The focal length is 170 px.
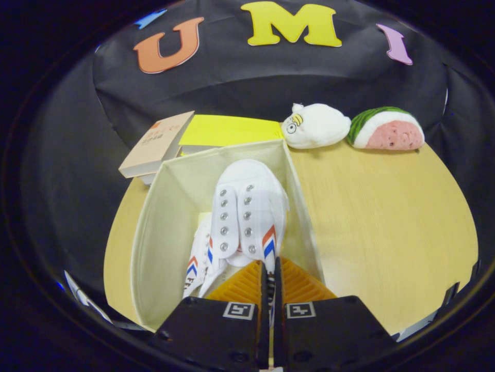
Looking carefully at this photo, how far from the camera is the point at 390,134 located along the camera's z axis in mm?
295

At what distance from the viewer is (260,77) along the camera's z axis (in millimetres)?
469

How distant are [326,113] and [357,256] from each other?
373 millimetres

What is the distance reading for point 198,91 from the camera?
1.692 ft

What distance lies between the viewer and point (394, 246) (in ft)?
0.63

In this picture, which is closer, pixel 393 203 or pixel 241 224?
pixel 241 224

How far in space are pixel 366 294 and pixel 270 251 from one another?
8.08 inches

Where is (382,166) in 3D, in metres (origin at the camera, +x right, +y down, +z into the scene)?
(0.354, -0.065, 0.330)

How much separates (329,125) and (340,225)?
26.6 cm

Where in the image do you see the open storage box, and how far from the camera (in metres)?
(159, 216), 0.194 metres

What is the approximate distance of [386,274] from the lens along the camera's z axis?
158mm

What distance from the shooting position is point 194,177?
247mm

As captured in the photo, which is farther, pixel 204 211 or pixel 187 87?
pixel 187 87

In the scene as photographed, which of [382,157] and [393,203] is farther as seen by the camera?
[382,157]

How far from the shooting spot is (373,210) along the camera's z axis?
0.26 m

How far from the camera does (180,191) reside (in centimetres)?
25.4

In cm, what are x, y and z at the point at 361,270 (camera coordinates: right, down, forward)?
(17.5, 15.7, 18.2)

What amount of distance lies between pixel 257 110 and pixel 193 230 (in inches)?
21.29
